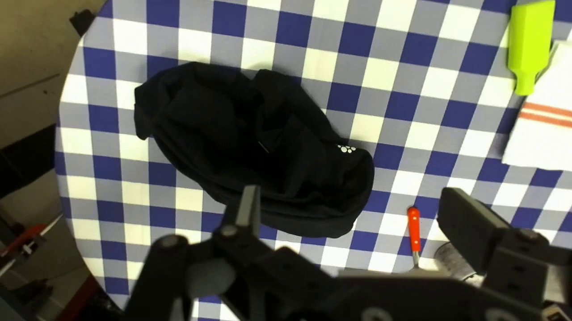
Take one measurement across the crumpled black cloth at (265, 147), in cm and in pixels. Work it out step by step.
Real span ≈ 31.9 cm
Opposite edges: (168, 69), (354, 220)
Span in the image = √((354 - 168)² + (220 - 69)²) = 240 px
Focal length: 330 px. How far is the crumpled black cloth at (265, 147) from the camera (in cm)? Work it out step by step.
Depth = focal length · real span / span in the image = 330 · 31.9 / 240 = 43.9 cm
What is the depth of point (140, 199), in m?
0.545
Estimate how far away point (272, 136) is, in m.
0.429
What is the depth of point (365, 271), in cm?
61.2
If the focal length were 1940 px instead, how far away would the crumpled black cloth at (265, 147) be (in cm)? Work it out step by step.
Depth = focal length · real span / span in the image = 1940 · 31.9 / 240 = 257.9 cm
